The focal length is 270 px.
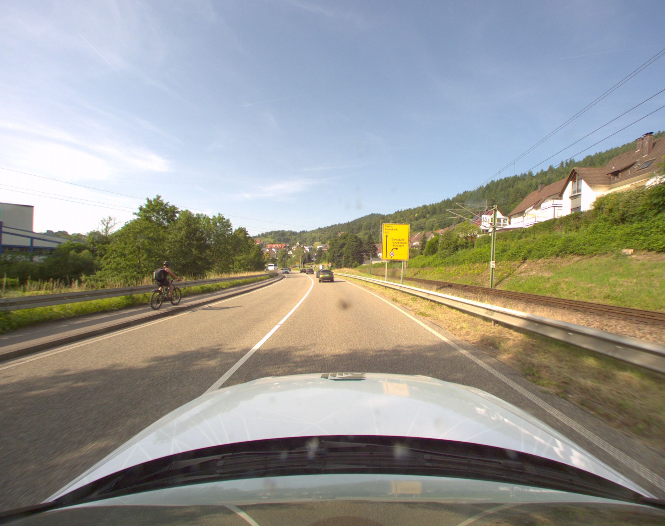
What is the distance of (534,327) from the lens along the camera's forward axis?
4503 millimetres

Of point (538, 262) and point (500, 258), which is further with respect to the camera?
point (500, 258)

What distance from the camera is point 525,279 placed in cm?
2241

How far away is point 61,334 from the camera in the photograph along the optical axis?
6.47 m

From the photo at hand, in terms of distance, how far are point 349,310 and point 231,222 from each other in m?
44.7

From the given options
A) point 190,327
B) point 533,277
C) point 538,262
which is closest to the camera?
point 190,327

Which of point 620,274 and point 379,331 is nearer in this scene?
point 379,331

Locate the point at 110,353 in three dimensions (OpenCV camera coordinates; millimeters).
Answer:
(-4213, 1709, 5294)

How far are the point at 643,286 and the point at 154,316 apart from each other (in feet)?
70.5

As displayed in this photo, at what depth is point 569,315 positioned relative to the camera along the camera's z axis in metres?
7.27

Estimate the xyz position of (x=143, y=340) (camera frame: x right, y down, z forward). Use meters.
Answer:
(-4.32, 1.75, 6.34)

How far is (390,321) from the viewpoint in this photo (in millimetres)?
7912

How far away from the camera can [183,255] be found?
36752 mm

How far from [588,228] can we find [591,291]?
13035mm

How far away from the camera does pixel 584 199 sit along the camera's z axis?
35334 mm

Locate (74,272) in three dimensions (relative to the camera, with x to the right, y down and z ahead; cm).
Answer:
(-6042, 218, 6575)

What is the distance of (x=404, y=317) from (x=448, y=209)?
69.6ft

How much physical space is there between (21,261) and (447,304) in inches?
3947

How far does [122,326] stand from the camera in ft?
25.9

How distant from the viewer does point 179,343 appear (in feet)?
19.4

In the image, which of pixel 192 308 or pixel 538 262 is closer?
pixel 192 308

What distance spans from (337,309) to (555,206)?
52.1 metres

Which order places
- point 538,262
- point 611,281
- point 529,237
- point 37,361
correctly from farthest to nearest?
point 529,237
point 538,262
point 611,281
point 37,361
